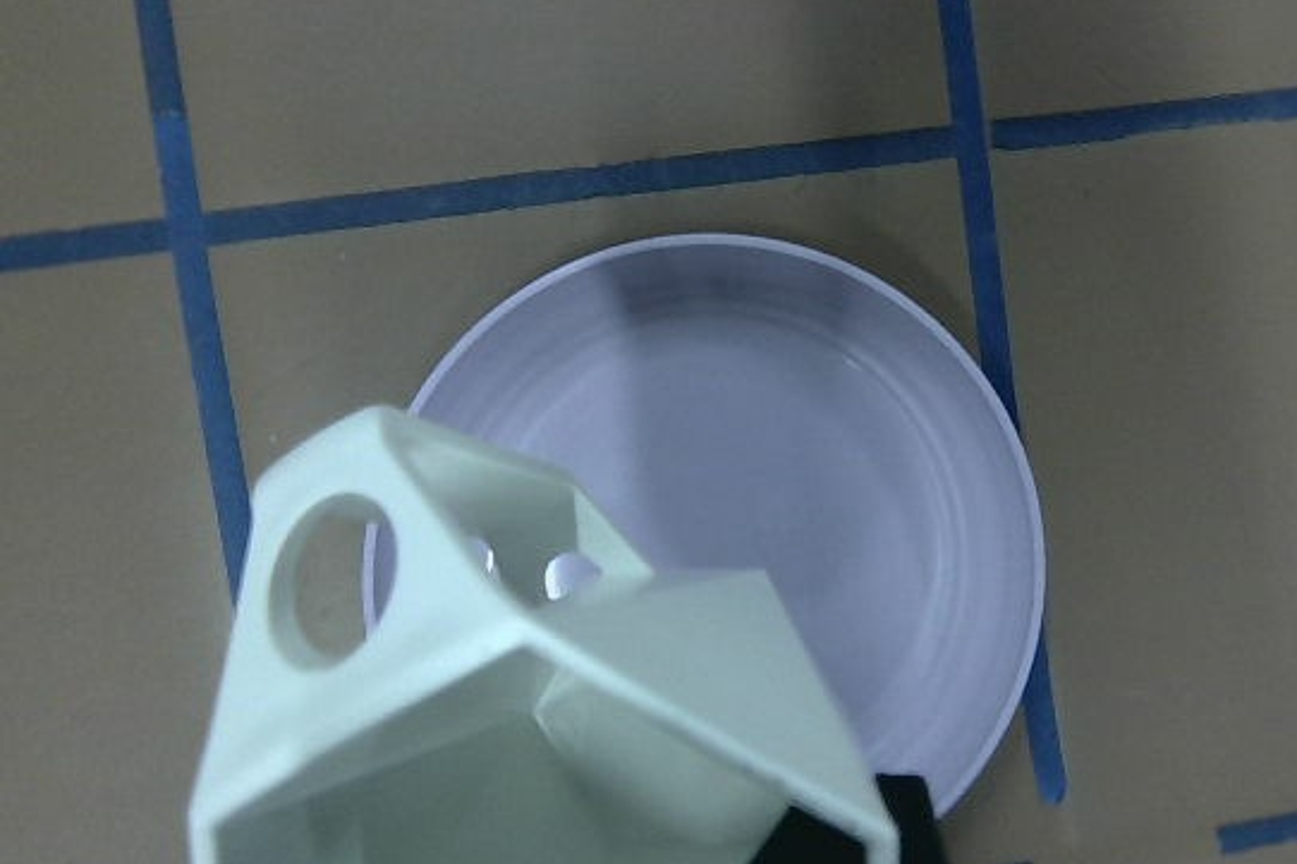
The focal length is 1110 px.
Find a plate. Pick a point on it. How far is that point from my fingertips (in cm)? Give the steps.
Where the fingertips would meet: pixel (857, 830), depth ≈ 16.0 cm
Plate: pixel (752, 403), depth ≈ 34.3 cm
Ahead = object depth − fingertip depth = 34.3 − 16.0 = 18.3 cm
Right of the fingertips ≈ -1.9 cm
Down from the fingertips ≈ -6.6 cm
Total distance = √(ahead² + right² + down²) = √(18.3² + (-1.9)² + (-6.6)²) = 19.5 cm
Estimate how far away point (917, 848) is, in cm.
13.4
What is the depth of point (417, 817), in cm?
18.0
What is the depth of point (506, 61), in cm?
33.2
